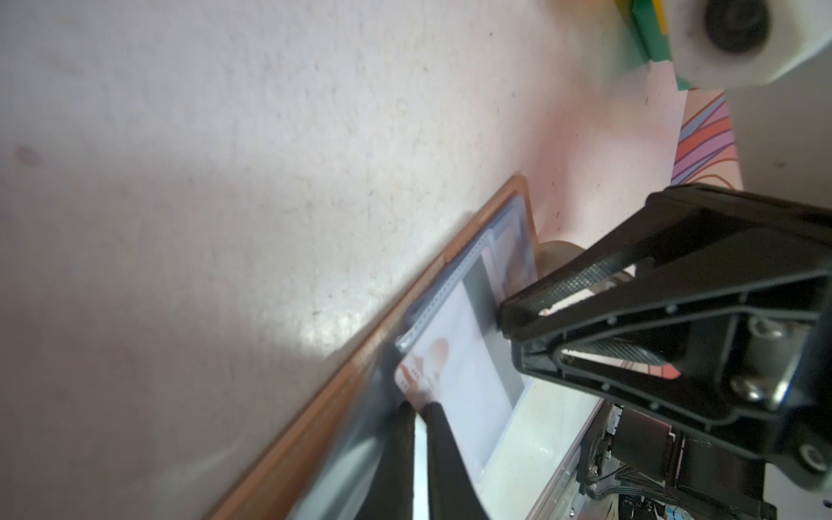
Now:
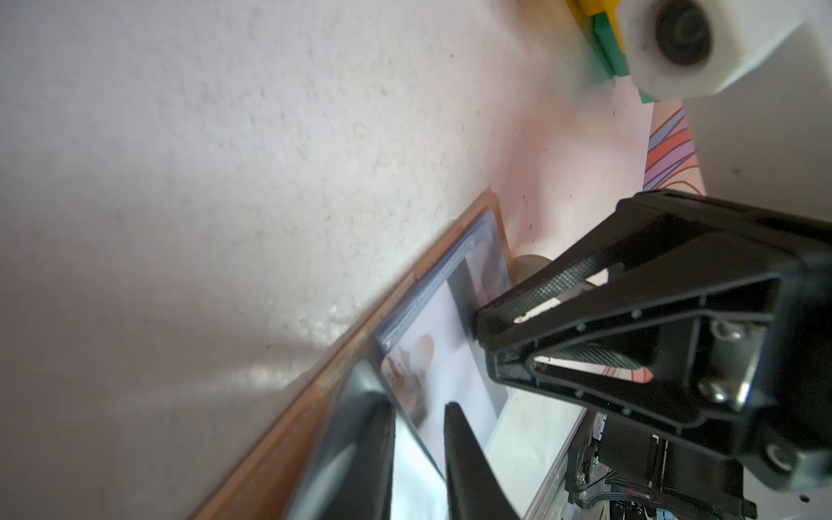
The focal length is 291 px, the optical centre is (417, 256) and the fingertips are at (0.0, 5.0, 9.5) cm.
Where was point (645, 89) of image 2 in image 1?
[686, 77]
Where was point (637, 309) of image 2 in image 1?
[673, 304]
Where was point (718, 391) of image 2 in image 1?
[752, 389]
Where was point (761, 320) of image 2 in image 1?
[805, 319]
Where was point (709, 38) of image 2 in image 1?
[766, 23]
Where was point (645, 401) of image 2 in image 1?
[674, 397]
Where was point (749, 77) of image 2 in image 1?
[806, 66]
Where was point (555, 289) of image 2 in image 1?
[583, 282]
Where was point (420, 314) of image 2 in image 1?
[448, 297]
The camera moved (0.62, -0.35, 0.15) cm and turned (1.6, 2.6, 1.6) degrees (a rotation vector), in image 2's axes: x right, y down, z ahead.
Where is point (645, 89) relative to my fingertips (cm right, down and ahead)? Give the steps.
In image 1: (686, 77)
Lens distortion: small
With the camera's turn undone = (686, 77) rotated by (-1.6, -2.6, -1.6) degrees = (654, 88)
Parallax in x = 654 − 645 = 9 px, too small to triangulate
Estimated depth ≈ 9.3 cm
Right of the camera ≈ 7.3 cm
Down from the camera ≈ -5.0 cm
Offset = (right, down, depth) − fingertips = (7.3, -5.0, 9.3) − (0.0, 5.0, 9.5) = (7.3, -10.0, -0.2) cm
Between the fingers? no
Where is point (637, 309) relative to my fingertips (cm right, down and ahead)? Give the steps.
In image 1: (673, 304)
Lens distortion: small
With the camera's turn undone = (673, 304) rotated by (-1.6, -2.6, -1.6) degrees = (653, 304)
Parallax in x = 653 − 637 = 16 px
Pixels from centre = 653 − 417 = 236 px
Depth = (focal length × move right − pixels from centre × move ahead) ÷ parallax = (291 × 0.62 − 236 × 0.15) ÷ 16 = (180.42 − 35.4) ÷ 16 = 145.02 ÷ 16 = 9.1 cm
Right of the camera = (x − centre x) × depth ÷ focal length = (637 − 417) × 9.1 ÷ 291 = 6.9 cm
Down from the camera = (y − centre y) × depth ÷ focal length = (309 − 256) × 9.1 ÷ 291 = 1.7 cm
Offset = (right, down, depth) − fingertips = (6.9, 1.7, 9.1) − (0.0, 5.0, 9.5) = (6.9, -3.3, -0.4) cm
Between the fingers? no
